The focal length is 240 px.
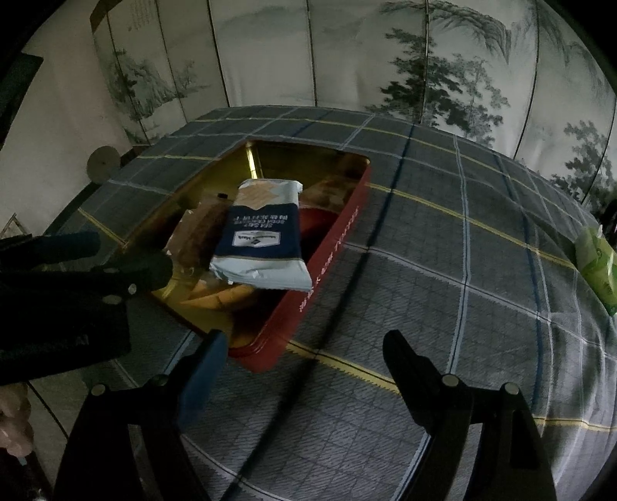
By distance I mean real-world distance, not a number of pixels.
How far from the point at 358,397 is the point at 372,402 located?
11mm

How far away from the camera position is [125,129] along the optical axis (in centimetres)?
147.0

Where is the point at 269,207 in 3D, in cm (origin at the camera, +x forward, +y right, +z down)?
(17.5, -2.6, -4.5)

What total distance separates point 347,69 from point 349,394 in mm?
1120

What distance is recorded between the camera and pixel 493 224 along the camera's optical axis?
0.768 feet

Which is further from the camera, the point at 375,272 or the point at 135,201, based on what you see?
the point at 135,201

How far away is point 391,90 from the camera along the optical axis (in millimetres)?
728

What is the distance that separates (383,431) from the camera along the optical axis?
0.124 meters

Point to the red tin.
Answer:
(331, 246)

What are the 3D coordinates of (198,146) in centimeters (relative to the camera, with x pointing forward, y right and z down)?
(43.4, -23.1, -26.2)

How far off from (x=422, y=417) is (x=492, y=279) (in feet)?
0.662

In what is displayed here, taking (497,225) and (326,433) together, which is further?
(497,225)

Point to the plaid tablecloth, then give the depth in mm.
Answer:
[443, 269], 200 mm

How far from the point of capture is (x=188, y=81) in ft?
3.276

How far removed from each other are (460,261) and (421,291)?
0.066 metres

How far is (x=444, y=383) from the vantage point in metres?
0.065

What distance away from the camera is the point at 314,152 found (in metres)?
0.265

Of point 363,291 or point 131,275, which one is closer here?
point 131,275

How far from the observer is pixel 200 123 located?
1.865 ft
